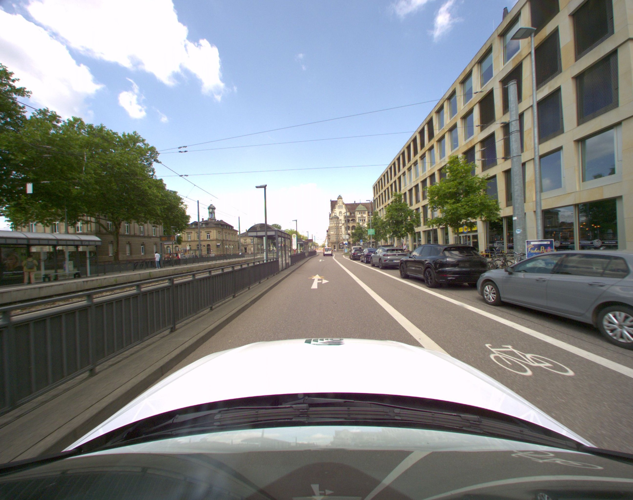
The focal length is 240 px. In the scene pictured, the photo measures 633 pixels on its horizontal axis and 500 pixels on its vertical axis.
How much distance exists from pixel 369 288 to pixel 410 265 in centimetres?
347

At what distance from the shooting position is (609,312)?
12.2 feet

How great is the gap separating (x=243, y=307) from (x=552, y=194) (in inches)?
813

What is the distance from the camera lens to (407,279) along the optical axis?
11.2m

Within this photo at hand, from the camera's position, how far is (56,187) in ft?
60.5

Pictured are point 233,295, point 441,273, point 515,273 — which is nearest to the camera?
point 515,273

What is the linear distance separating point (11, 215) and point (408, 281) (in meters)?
41.6

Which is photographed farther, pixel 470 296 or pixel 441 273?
pixel 441 273

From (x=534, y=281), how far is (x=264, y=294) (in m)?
7.08

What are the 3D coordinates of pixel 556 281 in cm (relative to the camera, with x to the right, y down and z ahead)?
(446, 61, 448)

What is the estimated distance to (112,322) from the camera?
2.98 m

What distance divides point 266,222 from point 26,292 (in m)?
11.0

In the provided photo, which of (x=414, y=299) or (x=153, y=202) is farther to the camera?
(x=153, y=202)

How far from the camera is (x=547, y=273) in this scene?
471cm

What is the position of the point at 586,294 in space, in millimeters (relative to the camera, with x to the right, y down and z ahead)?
(4445, 760, 3956)

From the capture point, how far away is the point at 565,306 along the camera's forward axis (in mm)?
4337

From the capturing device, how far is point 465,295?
731 cm

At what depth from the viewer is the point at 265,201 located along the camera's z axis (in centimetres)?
1202

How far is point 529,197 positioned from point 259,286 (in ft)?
65.7

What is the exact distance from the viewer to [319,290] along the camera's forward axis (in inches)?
337

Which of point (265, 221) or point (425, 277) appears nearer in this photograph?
point (425, 277)

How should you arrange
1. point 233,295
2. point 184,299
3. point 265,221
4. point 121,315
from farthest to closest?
point 265,221
point 233,295
point 184,299
point 121,315

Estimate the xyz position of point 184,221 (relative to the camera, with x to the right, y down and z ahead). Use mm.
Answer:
(-20329, -4025, 35158)
